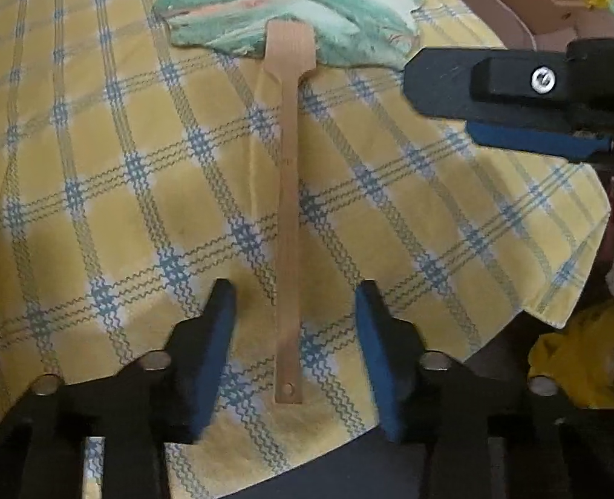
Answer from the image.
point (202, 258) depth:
133 millimeters
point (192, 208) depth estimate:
139 millimeters
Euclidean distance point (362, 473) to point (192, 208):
122 millimeters
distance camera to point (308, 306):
134 millimeters
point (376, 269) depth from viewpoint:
144 millimeters
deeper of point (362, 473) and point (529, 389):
Point (362, 473)
